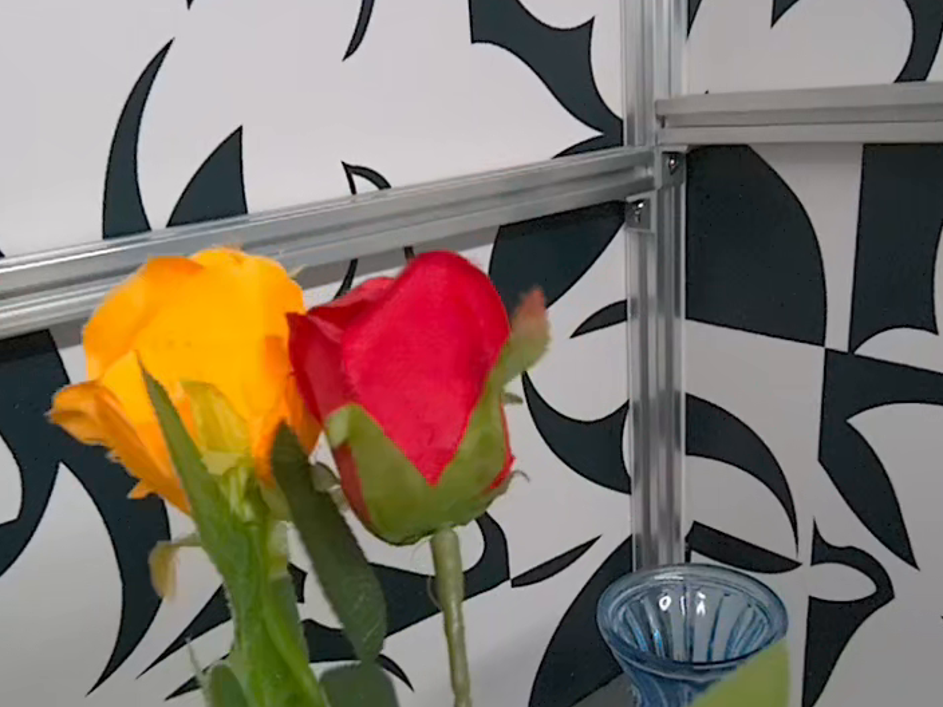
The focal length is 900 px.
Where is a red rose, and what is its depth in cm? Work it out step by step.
Location: (410, 356)
Edges: (329, 437), (544, 347)
Apparent size = sqrt((544 - 329)**2 + (437 - 347)**2) = 233 px
Actual size ~ 5.3 cm
Distance from the camera = focal length * actual size / apparent size = 900 * 5.3 / 233 = 20.5 cm
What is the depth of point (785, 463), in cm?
70.6
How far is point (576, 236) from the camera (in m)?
0.70
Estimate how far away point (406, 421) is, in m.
0.20
